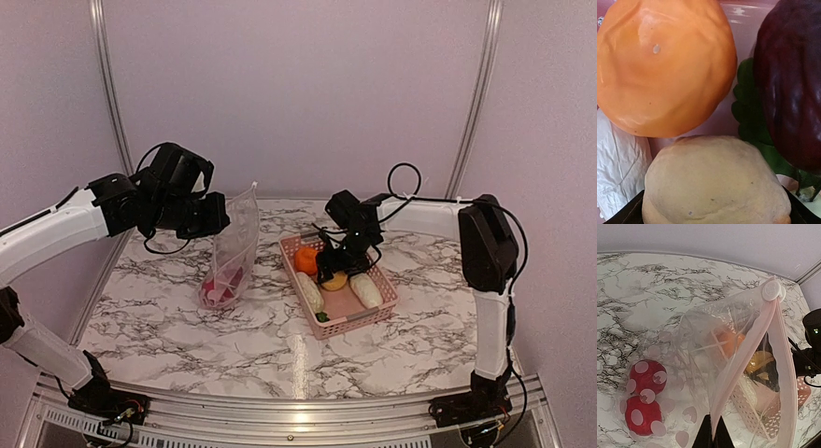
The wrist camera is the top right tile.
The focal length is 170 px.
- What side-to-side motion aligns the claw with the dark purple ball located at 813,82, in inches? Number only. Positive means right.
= 1.2
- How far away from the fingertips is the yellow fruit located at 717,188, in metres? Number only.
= 0.041
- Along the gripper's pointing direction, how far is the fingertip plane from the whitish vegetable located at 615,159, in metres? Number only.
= 0.006
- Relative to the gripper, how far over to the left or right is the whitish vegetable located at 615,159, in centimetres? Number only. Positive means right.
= -5.7
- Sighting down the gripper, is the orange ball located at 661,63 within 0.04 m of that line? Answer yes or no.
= no
